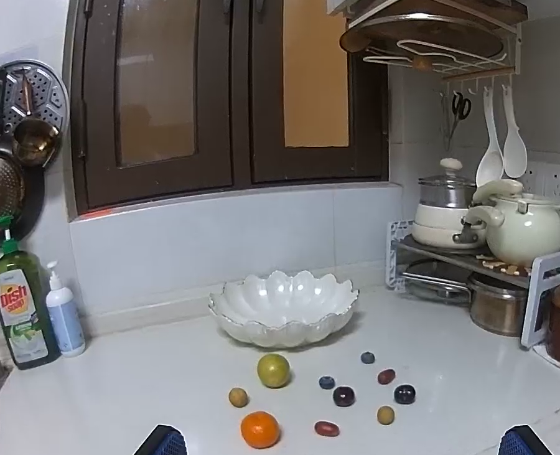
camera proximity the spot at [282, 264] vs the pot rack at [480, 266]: The pot rack at [480, 266]
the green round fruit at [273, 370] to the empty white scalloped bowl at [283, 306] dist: 0.296 m
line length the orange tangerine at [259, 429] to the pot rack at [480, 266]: 0.491 m
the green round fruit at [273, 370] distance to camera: 0.514 m
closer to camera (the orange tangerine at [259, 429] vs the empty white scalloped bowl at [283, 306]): The orange tangerine
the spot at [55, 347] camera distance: 0.663 m
